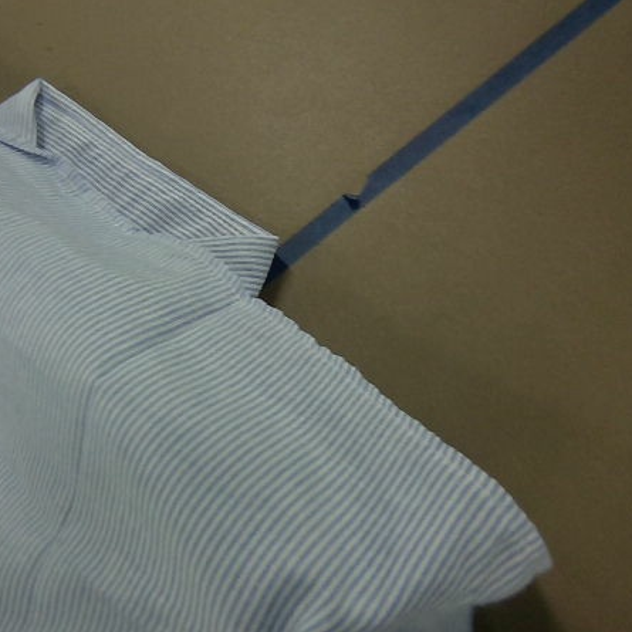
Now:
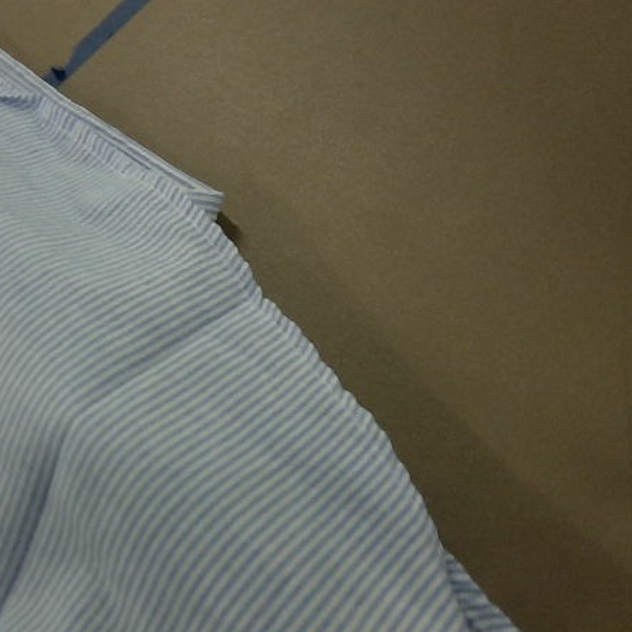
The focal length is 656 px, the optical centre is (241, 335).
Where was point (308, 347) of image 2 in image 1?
moved
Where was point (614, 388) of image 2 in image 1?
out of view
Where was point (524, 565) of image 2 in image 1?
out of view
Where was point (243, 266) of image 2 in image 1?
moved
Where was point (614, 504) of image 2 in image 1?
out of view
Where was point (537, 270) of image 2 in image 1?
out of view
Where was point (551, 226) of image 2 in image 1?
out of view
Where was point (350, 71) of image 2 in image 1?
out of view
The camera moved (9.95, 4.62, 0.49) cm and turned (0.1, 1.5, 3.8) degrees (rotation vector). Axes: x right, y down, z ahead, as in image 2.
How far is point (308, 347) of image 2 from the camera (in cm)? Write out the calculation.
In image 1: it moved, so can't triangulate
Depth by eye ≈ 17.2 cm
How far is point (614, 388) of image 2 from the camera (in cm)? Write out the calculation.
In image 1: out of view, so can't triangulate
Depth by eye ≈ 16.2 cm
